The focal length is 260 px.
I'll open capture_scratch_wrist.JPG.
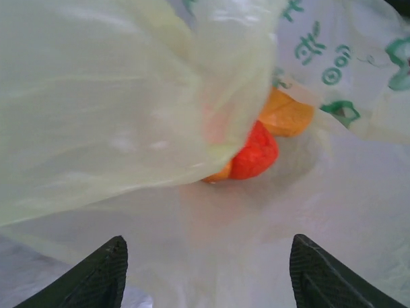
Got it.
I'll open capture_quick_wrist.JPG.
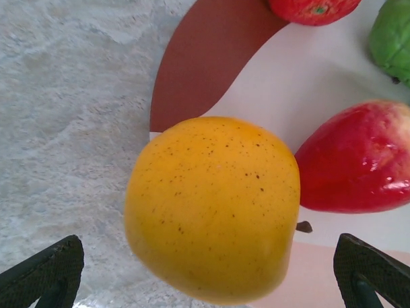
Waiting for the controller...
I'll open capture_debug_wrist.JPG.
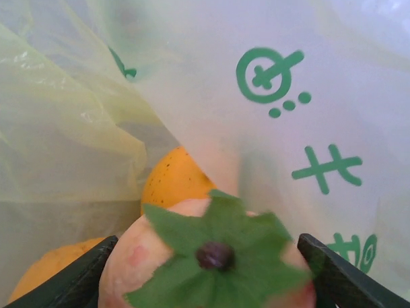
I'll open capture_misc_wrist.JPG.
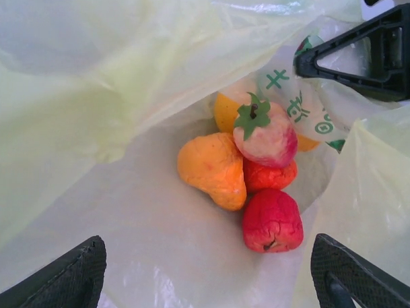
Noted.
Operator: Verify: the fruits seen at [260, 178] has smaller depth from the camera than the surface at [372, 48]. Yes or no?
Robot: no
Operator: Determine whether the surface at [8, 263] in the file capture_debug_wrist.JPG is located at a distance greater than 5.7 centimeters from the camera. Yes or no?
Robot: yes
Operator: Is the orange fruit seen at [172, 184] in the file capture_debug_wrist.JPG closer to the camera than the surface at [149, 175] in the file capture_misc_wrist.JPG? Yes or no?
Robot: yes
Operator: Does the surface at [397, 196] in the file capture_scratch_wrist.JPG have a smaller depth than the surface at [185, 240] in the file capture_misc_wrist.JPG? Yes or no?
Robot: no
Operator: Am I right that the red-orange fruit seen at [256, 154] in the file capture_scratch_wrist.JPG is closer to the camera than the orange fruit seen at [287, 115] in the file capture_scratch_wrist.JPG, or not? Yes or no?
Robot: yes
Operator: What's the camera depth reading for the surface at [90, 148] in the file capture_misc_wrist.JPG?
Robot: 25.9 centimeters
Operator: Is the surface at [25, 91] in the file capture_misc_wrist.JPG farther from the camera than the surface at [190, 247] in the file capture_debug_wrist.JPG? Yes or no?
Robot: yes
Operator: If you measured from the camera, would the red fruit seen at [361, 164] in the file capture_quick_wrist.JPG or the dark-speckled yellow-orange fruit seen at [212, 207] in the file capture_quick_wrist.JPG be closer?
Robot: the dark-speckled yellow-orange fruit
